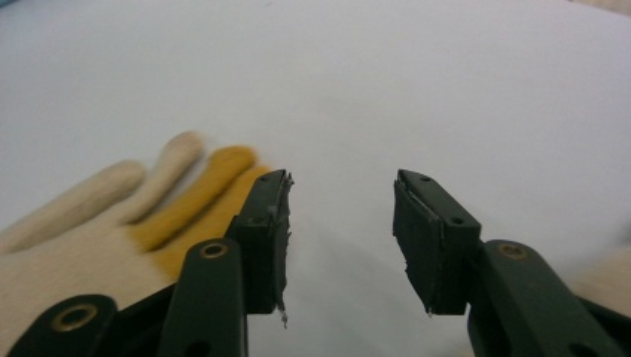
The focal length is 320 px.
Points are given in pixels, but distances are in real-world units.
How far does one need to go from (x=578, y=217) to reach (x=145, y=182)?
21.2 centimetres

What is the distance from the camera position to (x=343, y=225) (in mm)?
152

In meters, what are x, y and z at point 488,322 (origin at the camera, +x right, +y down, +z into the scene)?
(0.034, 0.028, 0.063)

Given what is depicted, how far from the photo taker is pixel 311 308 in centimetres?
13.2

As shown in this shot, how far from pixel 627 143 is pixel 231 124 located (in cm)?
21.9

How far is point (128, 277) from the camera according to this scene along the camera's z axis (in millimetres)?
115

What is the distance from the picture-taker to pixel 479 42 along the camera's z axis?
0.726 ft

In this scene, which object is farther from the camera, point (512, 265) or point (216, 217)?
point (216, 217)

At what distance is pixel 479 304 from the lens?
67 mm

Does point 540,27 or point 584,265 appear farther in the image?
point 540,27

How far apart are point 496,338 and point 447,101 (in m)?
0.16

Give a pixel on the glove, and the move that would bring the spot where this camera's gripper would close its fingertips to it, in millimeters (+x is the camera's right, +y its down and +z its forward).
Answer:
[112,223], offset (-102, 14, 35)

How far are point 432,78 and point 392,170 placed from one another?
7.7 centimetres

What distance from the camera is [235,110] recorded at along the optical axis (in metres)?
0.19

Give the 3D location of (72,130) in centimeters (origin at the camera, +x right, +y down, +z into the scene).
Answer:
(-14.3, -2.8, 18.9)

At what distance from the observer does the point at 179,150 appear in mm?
172

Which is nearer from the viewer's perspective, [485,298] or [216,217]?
[485,298]

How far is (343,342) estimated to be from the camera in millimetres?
125
